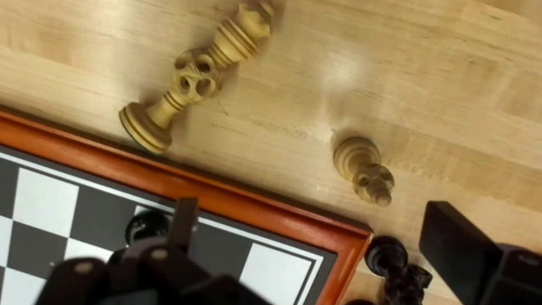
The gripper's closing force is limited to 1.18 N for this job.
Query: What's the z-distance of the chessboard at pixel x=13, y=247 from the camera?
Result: It's about 0.270 m away.
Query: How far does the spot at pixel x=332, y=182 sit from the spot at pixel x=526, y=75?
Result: About 0.129 m apart.
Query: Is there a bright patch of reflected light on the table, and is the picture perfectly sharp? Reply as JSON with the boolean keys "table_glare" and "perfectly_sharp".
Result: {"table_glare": true, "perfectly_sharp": false}
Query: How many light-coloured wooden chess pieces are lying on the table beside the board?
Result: Two pieces
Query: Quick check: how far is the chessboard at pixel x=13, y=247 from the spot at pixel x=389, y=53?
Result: approx 0.279 m
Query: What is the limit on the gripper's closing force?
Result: The gripper's closing force is limited to 1.18 N.
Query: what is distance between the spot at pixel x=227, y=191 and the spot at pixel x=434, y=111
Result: roughly 0.138 m
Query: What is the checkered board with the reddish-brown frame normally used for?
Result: It is normally used for playing board games such as chess.
